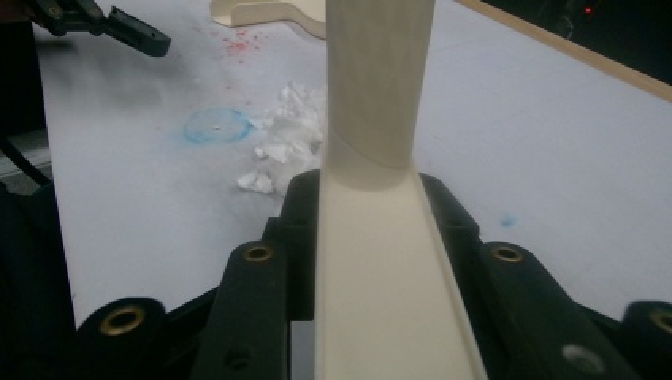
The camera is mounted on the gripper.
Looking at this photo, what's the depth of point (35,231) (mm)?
226
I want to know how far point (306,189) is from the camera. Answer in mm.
97
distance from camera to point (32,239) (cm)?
21.6
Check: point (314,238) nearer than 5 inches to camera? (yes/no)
yes
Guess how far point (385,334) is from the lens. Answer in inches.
2.4
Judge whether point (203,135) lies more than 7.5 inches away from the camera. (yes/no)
yes
